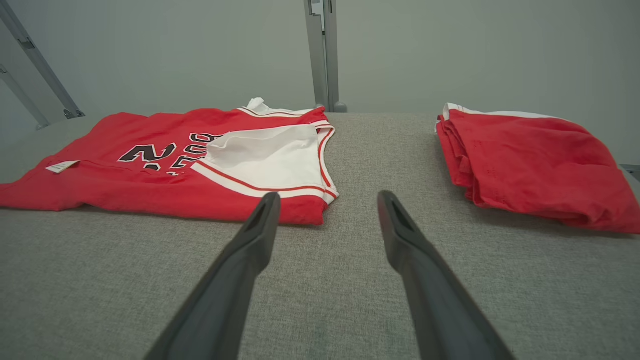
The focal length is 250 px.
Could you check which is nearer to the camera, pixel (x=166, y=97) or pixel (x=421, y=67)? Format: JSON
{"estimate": "pixel (x=421, y=67)"}

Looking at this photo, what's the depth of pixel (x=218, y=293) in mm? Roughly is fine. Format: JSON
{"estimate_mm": 64}

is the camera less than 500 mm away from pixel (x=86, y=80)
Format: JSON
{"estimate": false}

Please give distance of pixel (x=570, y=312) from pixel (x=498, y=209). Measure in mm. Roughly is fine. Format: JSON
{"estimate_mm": 89}

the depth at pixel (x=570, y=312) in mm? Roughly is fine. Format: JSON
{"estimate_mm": 158}

